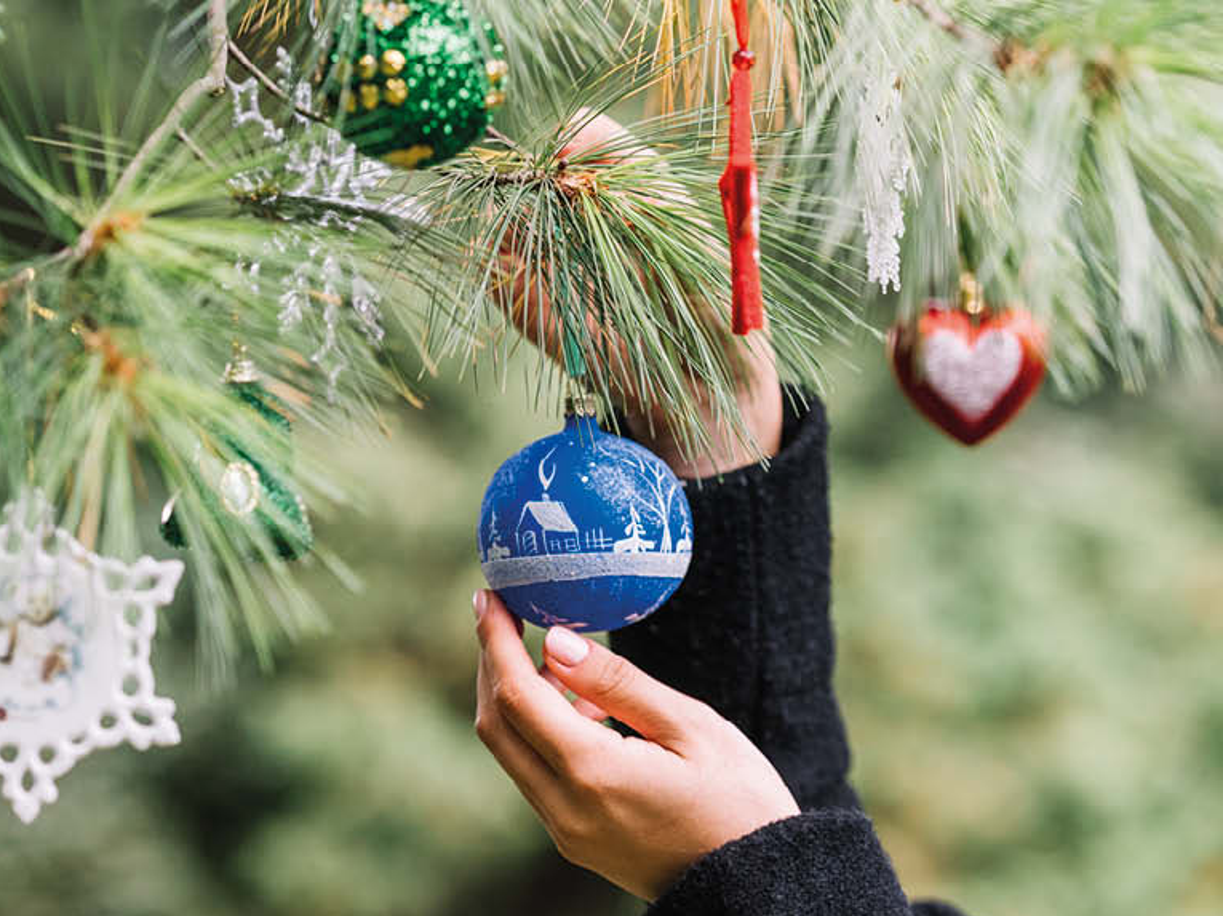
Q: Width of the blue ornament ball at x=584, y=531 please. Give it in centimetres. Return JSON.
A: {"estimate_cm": 6.9}
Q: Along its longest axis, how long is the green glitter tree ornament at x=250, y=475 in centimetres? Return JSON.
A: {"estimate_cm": 6.2}
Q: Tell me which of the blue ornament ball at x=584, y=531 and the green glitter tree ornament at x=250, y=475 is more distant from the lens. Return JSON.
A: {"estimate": "blue ornament ball"}
